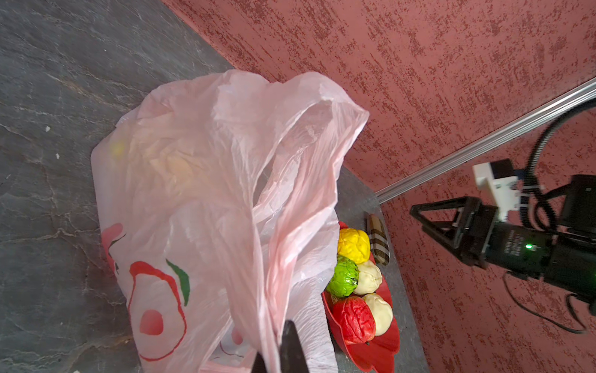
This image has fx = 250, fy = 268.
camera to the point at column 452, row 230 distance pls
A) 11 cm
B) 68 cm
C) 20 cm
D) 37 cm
D)
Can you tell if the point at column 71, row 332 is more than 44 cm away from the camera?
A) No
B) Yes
A)
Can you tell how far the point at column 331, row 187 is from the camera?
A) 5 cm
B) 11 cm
B)
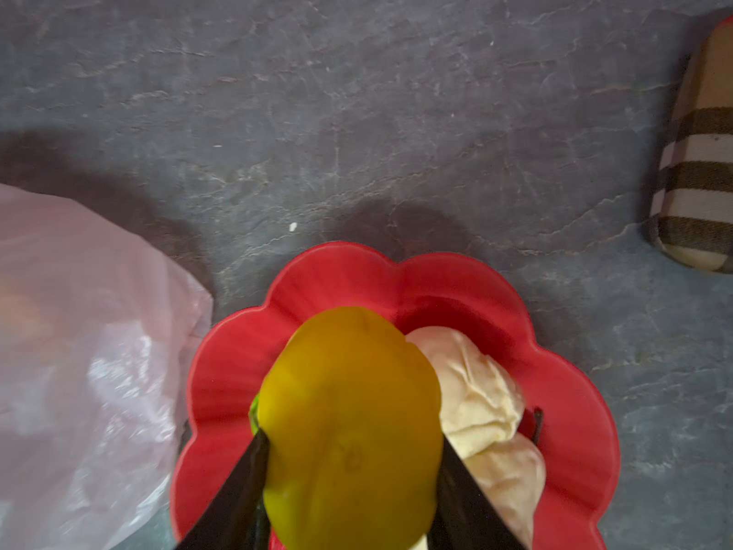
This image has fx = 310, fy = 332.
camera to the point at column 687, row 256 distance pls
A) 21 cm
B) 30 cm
A)
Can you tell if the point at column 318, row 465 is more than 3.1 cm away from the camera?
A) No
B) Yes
B)
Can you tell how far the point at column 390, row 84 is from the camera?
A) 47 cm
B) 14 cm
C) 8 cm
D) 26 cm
D)
